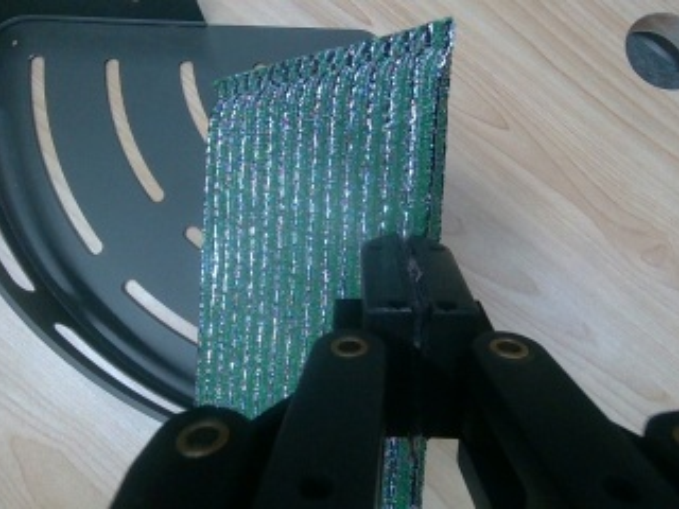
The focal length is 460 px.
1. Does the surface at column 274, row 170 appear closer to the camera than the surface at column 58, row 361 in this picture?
yes
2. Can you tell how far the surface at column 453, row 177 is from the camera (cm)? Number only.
24.7
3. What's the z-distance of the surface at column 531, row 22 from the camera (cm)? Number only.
26.2
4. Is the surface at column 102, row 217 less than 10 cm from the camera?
no
